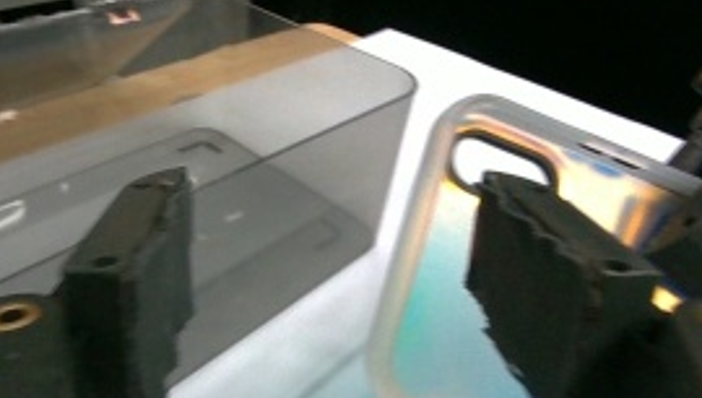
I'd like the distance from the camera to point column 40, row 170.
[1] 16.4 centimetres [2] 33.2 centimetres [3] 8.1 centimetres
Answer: [2] 33.2 centimetres
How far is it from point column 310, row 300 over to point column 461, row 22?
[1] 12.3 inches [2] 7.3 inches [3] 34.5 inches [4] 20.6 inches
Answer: [3] 34.5 inches
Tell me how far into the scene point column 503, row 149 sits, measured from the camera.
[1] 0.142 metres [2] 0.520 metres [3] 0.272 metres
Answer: [1] 0.142 metres
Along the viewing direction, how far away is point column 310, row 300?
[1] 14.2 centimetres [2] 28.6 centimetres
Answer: [2] 28.6 centimetres
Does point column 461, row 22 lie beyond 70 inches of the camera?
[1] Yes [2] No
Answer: [2] No
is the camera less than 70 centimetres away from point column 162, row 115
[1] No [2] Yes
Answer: [2] Yes
